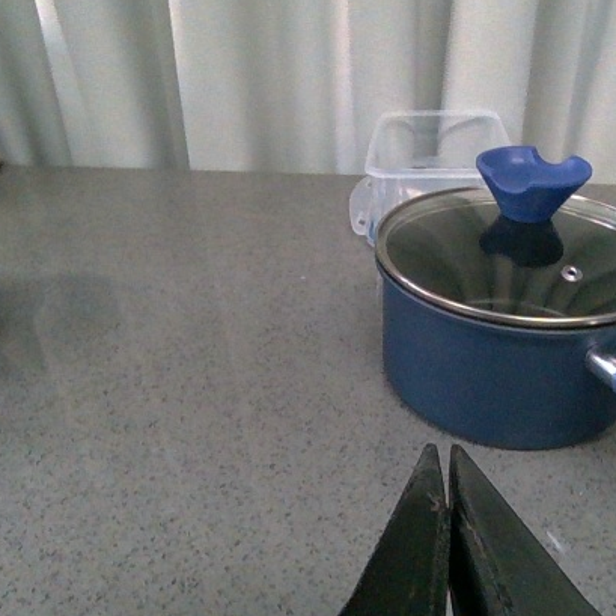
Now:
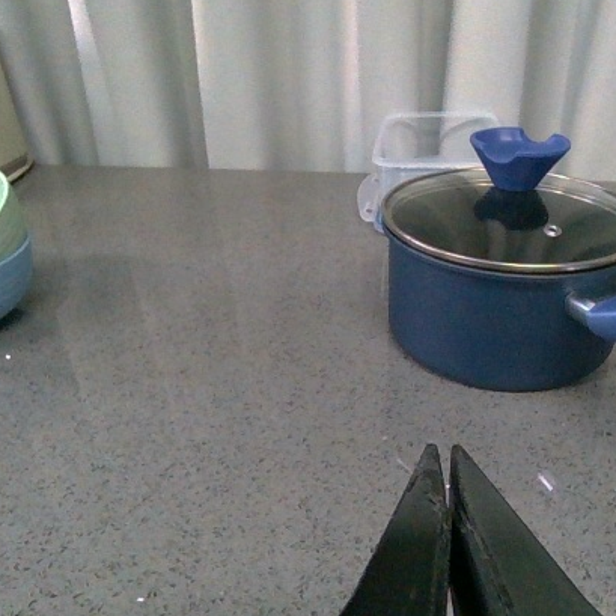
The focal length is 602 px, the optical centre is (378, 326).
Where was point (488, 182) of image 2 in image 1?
[495, 208]
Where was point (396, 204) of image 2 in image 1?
[391, 230]
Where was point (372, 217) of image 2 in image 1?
[365, 230]
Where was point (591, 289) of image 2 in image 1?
[614, 344]
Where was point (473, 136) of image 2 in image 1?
[480, 158]
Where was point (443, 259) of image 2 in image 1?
[445, 309]
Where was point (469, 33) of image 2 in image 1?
[470, 25]
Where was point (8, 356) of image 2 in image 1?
out of view
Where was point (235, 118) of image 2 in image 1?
[218, 116]
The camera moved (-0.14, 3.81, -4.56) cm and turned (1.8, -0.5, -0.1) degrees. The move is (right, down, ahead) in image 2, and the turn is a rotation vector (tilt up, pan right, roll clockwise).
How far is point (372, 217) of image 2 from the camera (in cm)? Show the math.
Same point in image 1: (365, 230)
Lens distortion: small
Without the rotation = (365, 230) rotated by (-1.8, 0.5, 0.1) degrees = (370, 249)
Parallax in y = 249 − 217 = 32 px
Pixels from centre = 249 − 326 = -77 px
Depth = (focal length × move down − pixels from centre × move ahead) ÷ parallax = (602 × 3.81 − (-77) × (-4.56)) ÷ 32 = (2293.62 − 351.12) ÷ 32 = 1942.5 ÷ 32 = 60.7 cm
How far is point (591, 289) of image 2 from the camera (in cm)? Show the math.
Same point in image 1: (614, 344)
Lens distortion: small
Without the rotation = (614, 344) rotated by (-1.8, 0.5, 0.1) degrees = (620, 363)
Parallax in y = 363 − 289 = 74 px
Pixels from centre = 363 − 326 = 37 px
Depth = (focal length × move down − pixels from centre × move ahead) ÷ parallax = (602 × 3.81 − 37 × (-4.56)) ÷ 74 = (2293.62 − (-168.72)) ÷ 74 = 2462.34 ÷ 74 = 33.3 cm
